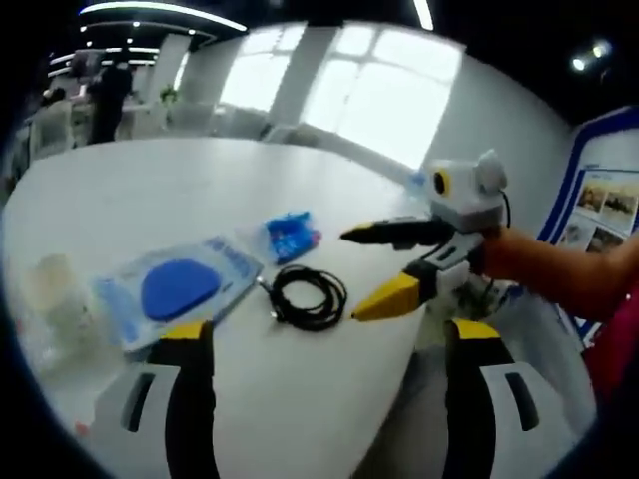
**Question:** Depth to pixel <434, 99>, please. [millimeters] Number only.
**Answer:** 1790

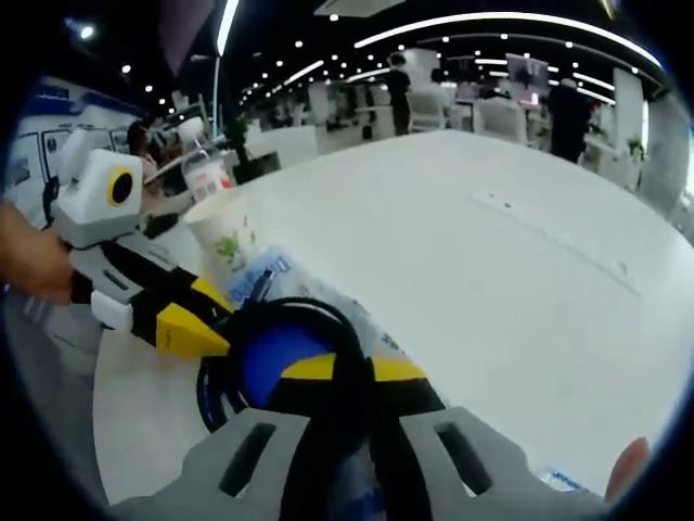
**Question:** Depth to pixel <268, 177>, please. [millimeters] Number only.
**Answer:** 535

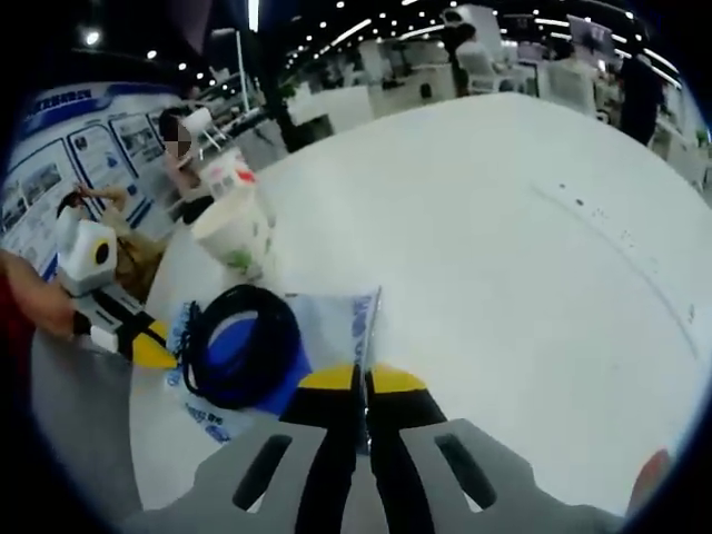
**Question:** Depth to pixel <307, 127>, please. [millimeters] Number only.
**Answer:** 1630

